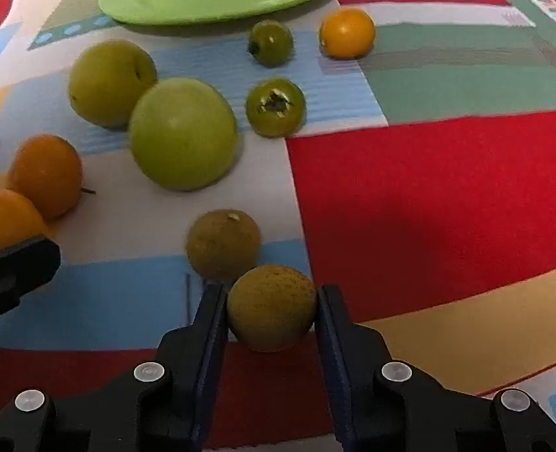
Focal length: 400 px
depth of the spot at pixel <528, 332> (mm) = 133
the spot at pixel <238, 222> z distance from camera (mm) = 144
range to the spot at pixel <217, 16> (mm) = 242
